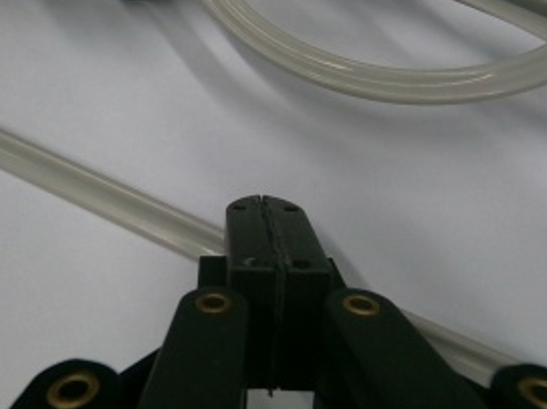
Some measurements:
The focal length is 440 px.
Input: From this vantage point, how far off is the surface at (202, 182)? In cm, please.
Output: I'd estimate 13.1 centimetres.
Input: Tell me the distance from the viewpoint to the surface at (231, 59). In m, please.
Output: It's roughly 0.143 metres from the lens.
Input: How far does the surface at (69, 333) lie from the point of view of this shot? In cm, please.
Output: About 11.1 centimetres.
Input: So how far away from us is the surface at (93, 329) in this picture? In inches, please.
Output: It's about 4.4 inches away.
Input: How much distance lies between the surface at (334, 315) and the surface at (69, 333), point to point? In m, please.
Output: About 0.079 metres apart.
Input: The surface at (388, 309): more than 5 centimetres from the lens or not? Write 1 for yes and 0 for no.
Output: 1
